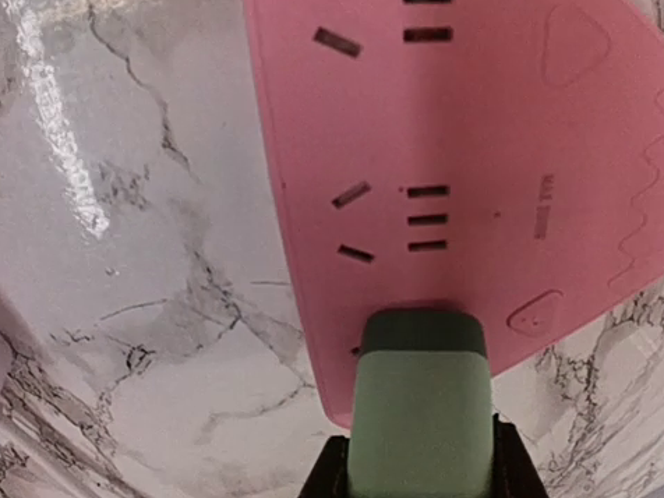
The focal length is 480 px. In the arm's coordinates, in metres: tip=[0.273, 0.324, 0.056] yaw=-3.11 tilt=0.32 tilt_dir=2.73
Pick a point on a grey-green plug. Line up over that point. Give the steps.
Grey-green plug: pixel (420, 419)
Where the gripper would land: (347, 289)
Error right in the image ≈ 0.001 m
Error up in the image ≈ 0.023 m, ignoring height (the point only appears below the landing spot because of the viewpoint)
Image right, in the arm's axes = (cos(yaw), sin(yaw)) = (cos(-3.11), sin(-3.11)) = (-1.000, -0.032)
Image up, in the arm's axes = (-sin(yaw), cos(yaw)) = (0.032, -1.000)
Move = error right * image right + error up * image up = 0.001 * (-1.000, -0.032) + 0.023 * (0.032, -1.000) = (0.000, -0.023) m
New position = tip + move = (0.273, 0.324) + (0.000, -0.023) = (0.273, 0.301) m
Length of the move = sqrt(0.000^2 + (-0.023)^2) = 0.023 m
Lined up before moving (within 0.02 m)? 0.023 >= 0.02, so no
